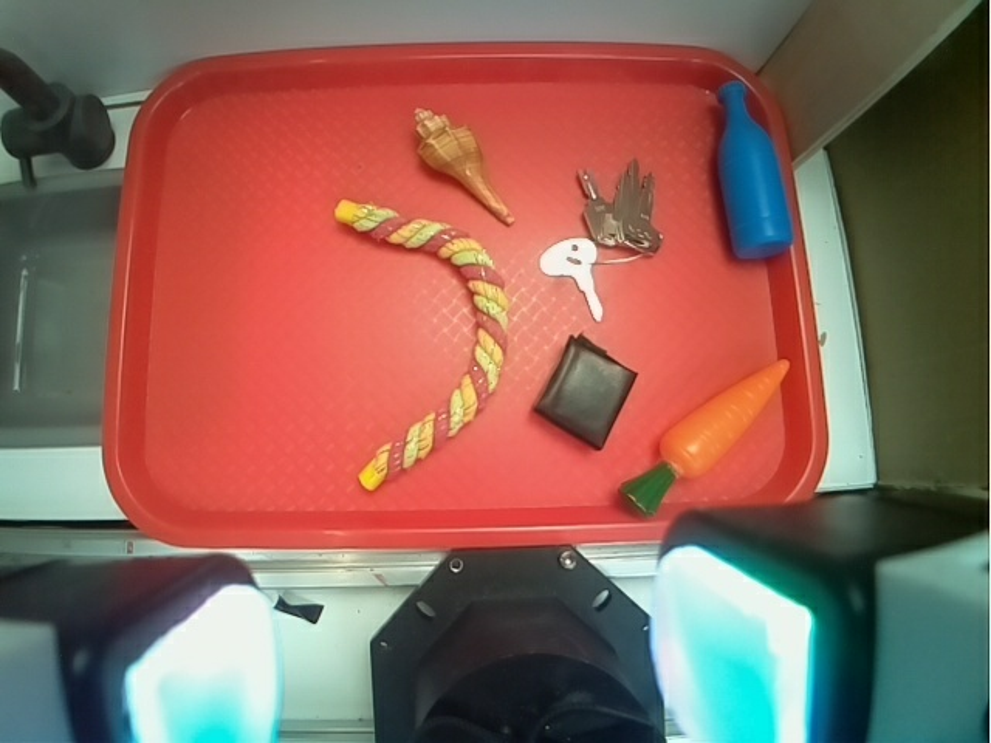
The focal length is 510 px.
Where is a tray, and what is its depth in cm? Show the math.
Location: (281, 403)
Endpoints: (113, 301), (808, 293)
Apparent span = sqrt((808 - 113)^2 + (301 - 293)^2) = 695 px
Actual span: about 39.8 cm
Depth = focal length * actual span / apparent span = 510 * 39.8 / 695 = 29.2 cm
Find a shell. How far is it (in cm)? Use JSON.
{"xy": [460, 160], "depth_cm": 29.3}
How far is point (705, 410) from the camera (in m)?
0.275
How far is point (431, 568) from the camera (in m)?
0.273
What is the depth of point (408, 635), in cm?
25.5
